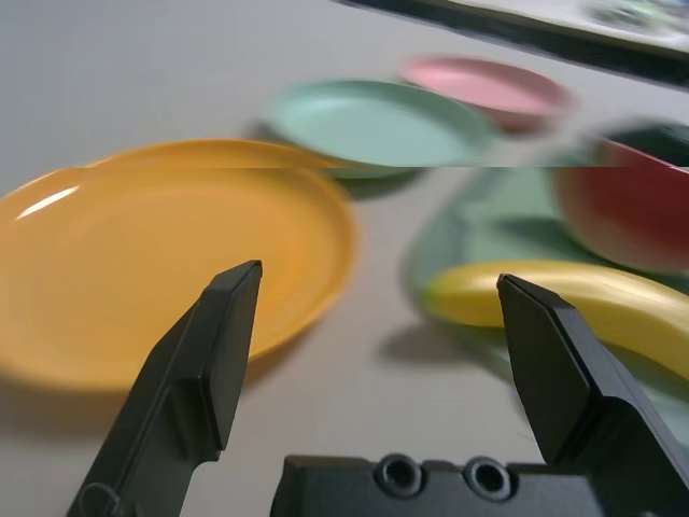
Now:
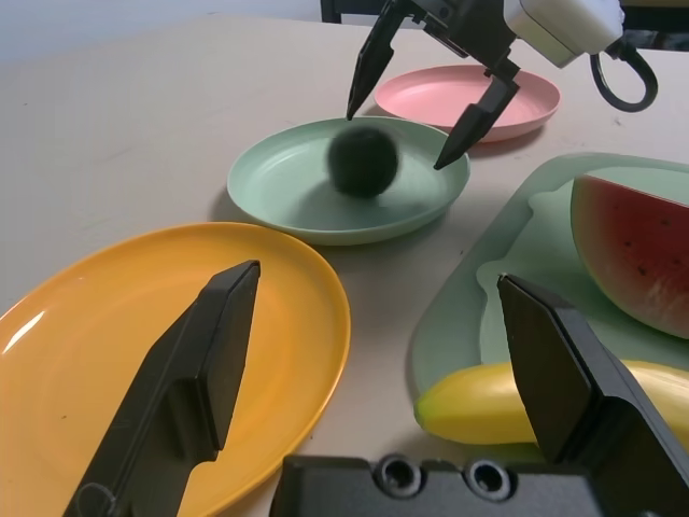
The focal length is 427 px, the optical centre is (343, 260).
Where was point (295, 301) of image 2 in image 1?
[322, 217]
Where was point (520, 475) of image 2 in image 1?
on the gripper
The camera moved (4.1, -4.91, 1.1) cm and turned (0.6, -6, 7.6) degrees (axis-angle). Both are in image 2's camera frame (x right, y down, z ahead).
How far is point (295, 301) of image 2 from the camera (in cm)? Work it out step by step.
In image 1: (322, 217)
Lens distortion: small
Without the rotation = (322, 217) rotated by (-0.6, 6, -7.6) degrees = (361, 222)
Disparity in y = 222 - 301 = -79 px
Pixels from centre = 222 - 260 = -38 px
Depth = (focal length · move down - pixels from centre · move ahead) / disparity = (427 · (-4.91) - (-38) · 1.1) / (-79) = (-2096.57 - (-41.8)) / (-79) = -2054.77 / (-79) = 26.0 cm
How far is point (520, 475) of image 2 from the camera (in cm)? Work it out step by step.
In image 1: it moves with the camera, so can't triangulate
Estimated depth ≈ 6.0 cm
